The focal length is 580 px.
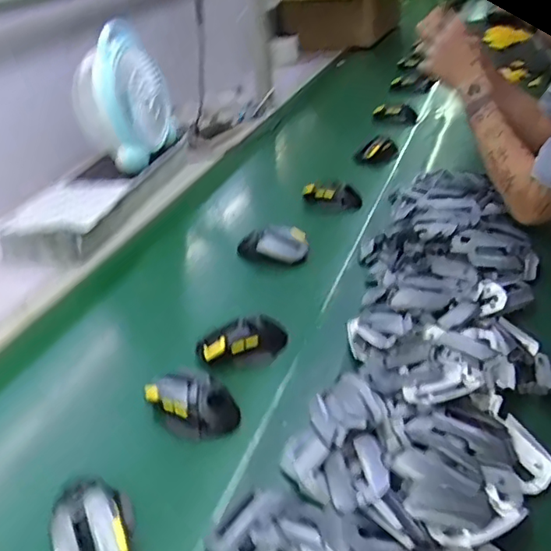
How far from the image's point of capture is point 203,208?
1790 millimetres

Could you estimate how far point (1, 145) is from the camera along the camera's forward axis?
3.529ft

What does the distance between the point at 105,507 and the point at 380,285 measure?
46.9 cm

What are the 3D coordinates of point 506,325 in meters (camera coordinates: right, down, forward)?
(0.286, 0.061, 0.715)

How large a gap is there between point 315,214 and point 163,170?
1.122 feet

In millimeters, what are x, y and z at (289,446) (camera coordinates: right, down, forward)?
(14, 172, 583)

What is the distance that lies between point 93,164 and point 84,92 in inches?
5.20

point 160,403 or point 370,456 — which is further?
point 160,403

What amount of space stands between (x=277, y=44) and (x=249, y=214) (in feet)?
1.844

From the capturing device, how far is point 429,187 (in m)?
1.044

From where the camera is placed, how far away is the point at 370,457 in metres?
0.518

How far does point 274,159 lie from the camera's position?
1584 millimetres

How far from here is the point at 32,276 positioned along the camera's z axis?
913mm

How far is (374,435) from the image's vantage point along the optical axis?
0.576 metres

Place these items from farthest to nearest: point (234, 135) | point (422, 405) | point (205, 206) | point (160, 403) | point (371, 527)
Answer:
point (205, 206)
point (234, 135)
point (160, 403)
point (422, 405)
point (371, 527)

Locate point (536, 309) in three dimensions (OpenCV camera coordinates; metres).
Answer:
(0.339, 0.043, 0.753)

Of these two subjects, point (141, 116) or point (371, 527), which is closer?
point (371, 527)

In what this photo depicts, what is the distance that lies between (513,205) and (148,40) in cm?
90.0

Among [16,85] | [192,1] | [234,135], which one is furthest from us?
[234,135]

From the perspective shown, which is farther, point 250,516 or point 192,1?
point 192,1

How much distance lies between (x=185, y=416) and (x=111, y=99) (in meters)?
0.646

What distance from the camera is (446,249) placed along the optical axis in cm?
82.1

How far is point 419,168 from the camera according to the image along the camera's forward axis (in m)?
1.146
